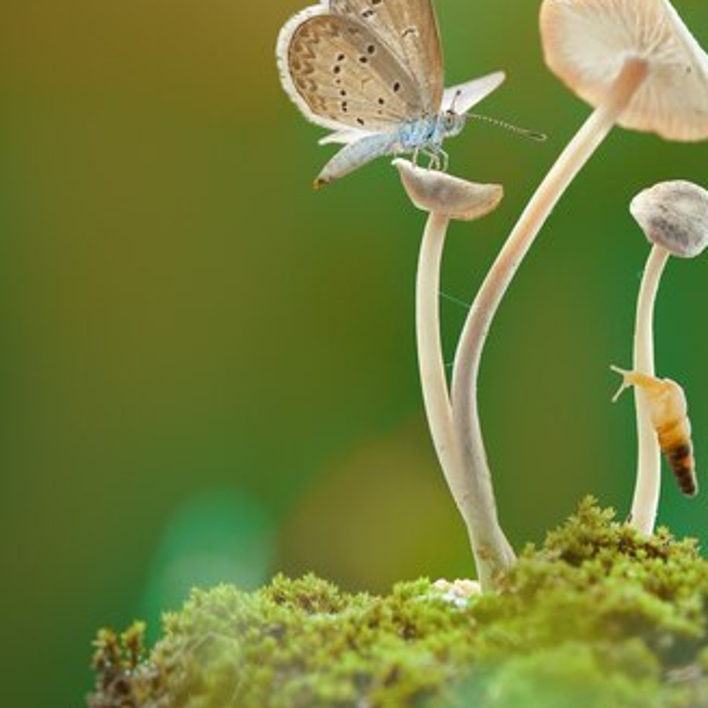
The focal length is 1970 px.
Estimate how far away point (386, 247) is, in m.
0.151
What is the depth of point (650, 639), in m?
0.094
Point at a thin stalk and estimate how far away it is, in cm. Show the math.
Location: (492, 302)
Endpoints: (483, 583), (626, 63)
Span in the image = sqrt((626 - 483)^2 + (583 - 63)^2) = 539 px
True span: about 3.1 cm
Distance from the camera = focal length * true span / span in the image = 1970 * 3.1 / 539 = 11.3 cm
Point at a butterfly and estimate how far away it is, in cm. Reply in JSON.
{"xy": [375, 59], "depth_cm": 11.5}
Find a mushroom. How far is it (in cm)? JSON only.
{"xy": [618, 89], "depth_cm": 11.4}
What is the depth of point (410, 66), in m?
0.117
